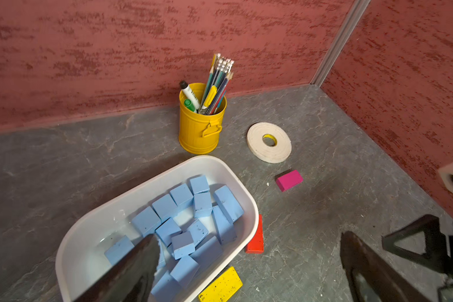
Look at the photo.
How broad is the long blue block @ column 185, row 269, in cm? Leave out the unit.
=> 2.9
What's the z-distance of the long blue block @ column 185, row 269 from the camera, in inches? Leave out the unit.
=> 10.9
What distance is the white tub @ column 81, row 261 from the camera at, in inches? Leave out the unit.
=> 10.3
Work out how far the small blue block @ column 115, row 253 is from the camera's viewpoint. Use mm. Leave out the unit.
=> 265
